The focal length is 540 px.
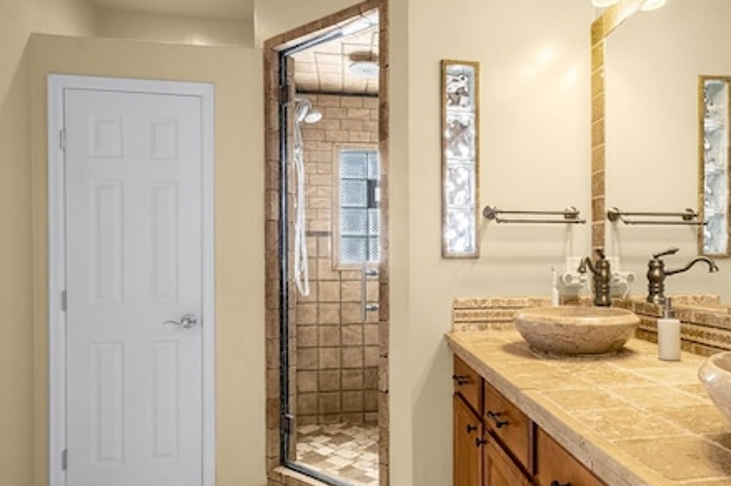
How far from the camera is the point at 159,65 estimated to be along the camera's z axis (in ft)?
9.39

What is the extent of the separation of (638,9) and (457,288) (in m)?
1.25

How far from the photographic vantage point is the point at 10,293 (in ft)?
8.50

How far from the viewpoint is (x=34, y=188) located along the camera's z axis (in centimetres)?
277

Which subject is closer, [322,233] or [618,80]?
[618,80]

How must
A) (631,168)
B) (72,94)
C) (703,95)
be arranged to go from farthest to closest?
(72,94) > (631,168) > (703,95)

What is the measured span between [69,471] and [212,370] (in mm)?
812

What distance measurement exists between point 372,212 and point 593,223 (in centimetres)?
200

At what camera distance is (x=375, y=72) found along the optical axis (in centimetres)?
349

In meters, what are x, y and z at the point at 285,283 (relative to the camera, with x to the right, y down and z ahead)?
(-0.40, 0.21, 2.84)

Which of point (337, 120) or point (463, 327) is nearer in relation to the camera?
point (463, 327)

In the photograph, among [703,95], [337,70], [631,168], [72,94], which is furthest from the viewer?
[337,70]

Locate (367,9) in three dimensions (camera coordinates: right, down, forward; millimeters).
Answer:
(18, -984, 2364)

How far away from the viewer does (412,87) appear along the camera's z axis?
2.19 meters

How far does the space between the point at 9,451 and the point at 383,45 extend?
239cm

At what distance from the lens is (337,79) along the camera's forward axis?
365 cm

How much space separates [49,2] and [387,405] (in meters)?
2.62

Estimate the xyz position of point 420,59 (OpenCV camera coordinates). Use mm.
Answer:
(227, -730, 2194)

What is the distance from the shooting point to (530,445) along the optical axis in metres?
1.26

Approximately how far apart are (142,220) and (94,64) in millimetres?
776

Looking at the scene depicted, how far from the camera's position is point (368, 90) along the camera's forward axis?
154 inches

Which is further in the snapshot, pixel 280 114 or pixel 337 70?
pixel 337 70

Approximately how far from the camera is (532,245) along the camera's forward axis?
7.27ft
